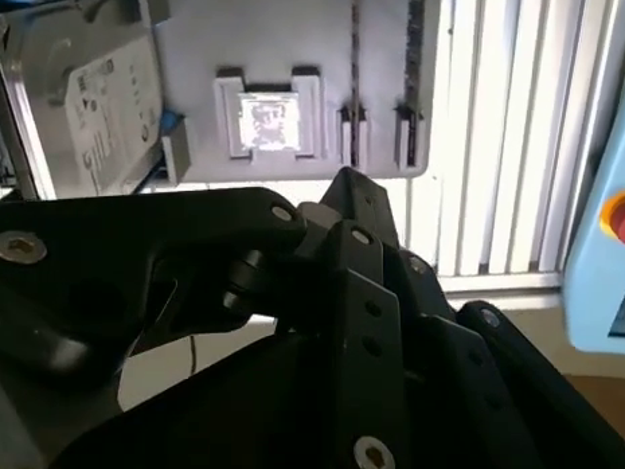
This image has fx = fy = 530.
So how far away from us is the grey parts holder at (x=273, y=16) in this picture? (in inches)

The grey parts holder at (x=273, y=16) sits about 12.2 inches away.

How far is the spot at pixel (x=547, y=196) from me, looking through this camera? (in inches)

14.9 inches from the camera.

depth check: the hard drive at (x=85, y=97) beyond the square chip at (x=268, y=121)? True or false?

false

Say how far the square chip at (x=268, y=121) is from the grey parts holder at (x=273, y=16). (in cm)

I get 6.2 centimetres.

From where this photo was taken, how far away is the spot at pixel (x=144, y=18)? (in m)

About 0.278 metres.

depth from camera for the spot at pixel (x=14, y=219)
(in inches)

It's about 3.1 inches away.

